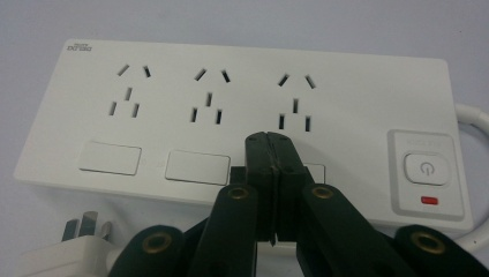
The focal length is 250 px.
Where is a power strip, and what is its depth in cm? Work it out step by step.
Pixel: (153, 107)
Edges: (39, 109), (460, 146)
Apparent span = √((460 − 39)² + (146 − 109)²) = 423 px
Actual span ≈ 21.1 cm
Depth = focal length × actual span / apparent span = 250 × 21.1 / 423 = 12.5 cm
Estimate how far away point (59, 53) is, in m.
0.18
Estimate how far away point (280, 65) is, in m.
0.13
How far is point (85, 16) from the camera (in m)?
0.19
